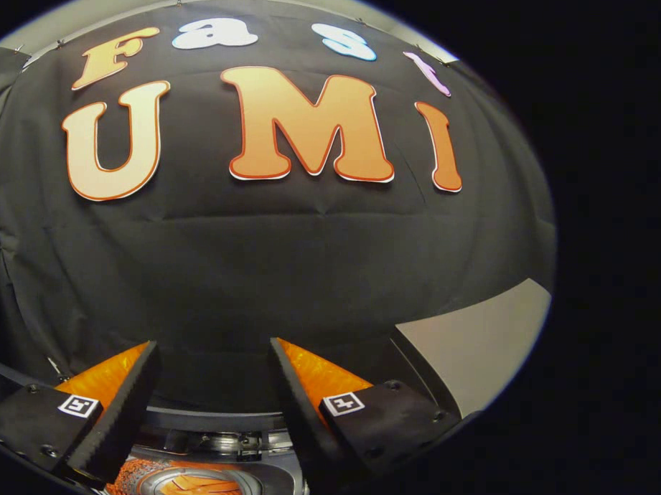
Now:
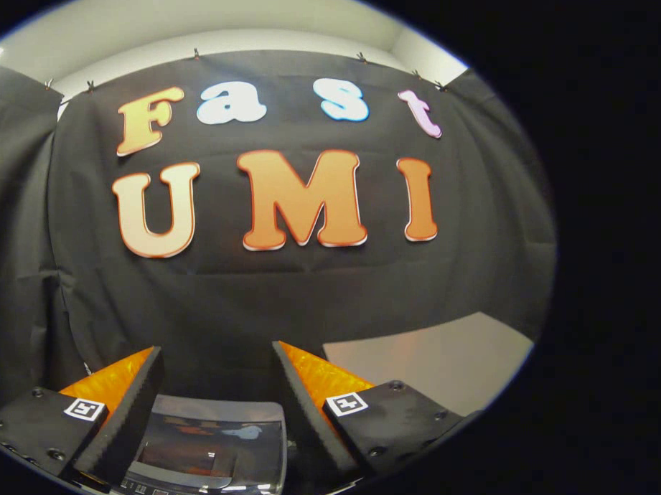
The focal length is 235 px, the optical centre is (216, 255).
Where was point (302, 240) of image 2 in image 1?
[313, 170]
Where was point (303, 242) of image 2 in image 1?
[315, 172]
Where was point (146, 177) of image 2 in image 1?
[101, 105]
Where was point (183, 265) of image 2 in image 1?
[146, 208]
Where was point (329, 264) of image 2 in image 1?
[347, 206]
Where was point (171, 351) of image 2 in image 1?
[138, 325]
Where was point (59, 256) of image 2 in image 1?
[0, 215]
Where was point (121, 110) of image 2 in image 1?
[86, 53]
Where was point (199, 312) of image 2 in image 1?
[170, 274]
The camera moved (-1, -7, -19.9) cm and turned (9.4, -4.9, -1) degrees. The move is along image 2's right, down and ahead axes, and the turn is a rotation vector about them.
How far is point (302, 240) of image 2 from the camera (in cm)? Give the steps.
Match in image 1: (313, 170)
Lens distortion: too large to triangulate
Depth by eye ≈ 61.5 cm
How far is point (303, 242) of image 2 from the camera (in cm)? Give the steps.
Match in image 1: (315, 172)
Lens distortion: too large to triangulate
Depth by eye ≈ 61.4 cm
